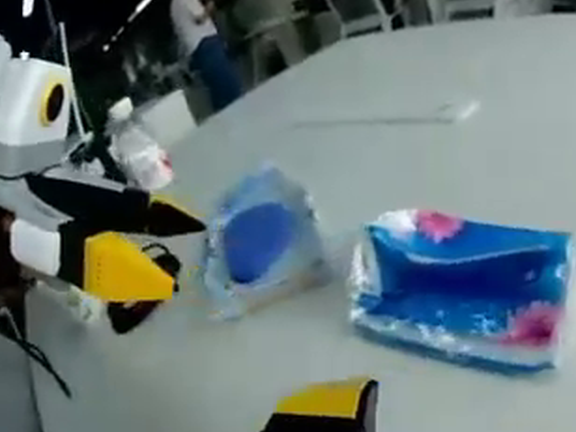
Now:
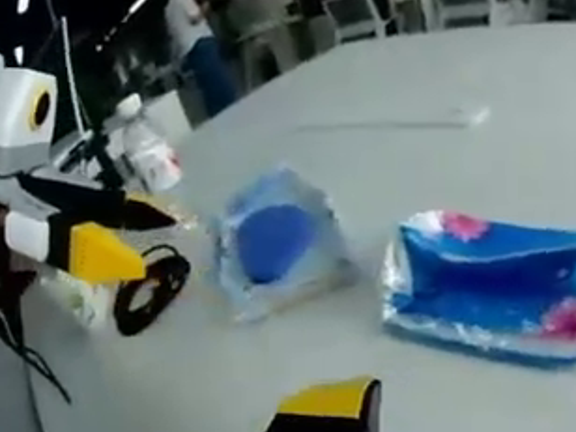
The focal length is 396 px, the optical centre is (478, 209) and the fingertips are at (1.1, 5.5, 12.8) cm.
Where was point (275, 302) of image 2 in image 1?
[250, 302]
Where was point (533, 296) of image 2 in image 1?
[500, 299]
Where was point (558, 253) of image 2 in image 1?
[524, 255]
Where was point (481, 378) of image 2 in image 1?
[445, 382]
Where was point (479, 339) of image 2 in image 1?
[443, 342]
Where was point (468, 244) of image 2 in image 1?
[440, 244]
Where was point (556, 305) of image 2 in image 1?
[524, 308]
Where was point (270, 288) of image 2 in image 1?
[248, 288]
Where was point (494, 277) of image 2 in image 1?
[459, 279]
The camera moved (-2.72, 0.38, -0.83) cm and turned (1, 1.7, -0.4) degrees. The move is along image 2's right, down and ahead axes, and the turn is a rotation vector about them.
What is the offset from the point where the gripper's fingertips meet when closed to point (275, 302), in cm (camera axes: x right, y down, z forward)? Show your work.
Match in image 1: (250, 302)
Lens distortion: too large to triangulate
Estimated depth ≈ 26.5 cm
Right of the camera ≈ -15.3 cm
Down from the camera ≈ 7.0 cm
Offset = (right, down, depth) - fingertips = (-15.3, 7.0, 26.5) - (1.1, 5.5, 12.8) = (-16.4, 1.5, 13.7) cm
If I closed now, would that point be between the fingertips? no
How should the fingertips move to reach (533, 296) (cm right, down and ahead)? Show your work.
Match in image 1: (500, 299)
Lens distortion: small
Without the rotation = (500, 299) rotated by (-1, -1.7, 0.4) degrees = (488, 306)
Shift in x = 488 - 533 = -45 px
Pixels from centre = 488 - 478 = 10 px
Depth = (focal length * move right - pixels from centre * move ahead) / shift = (396 * (-2.72) - 10 * (-0.83)) / (-45) = (-1077.12 - (-8.3)) / (-45) = -1068.82 / (-45) = 23.8 cm
Right of the camera = (x - centre x) * depth / focal length = (533 - 478) * 23.8 / 396 = 3.3 cm
Down from the camera = (y - centre y) * depth / focal length = (296 - 209) * 23.8 / 396 = 5.2 cm
Offset = (right, down, depth) - fingertips = (3.3, 5.2, 23.8) - (1.1, 5.5, 12.8) = (2.2, -0.3, 11.0) cm
If I closed now, would that point be between the fingertips? no
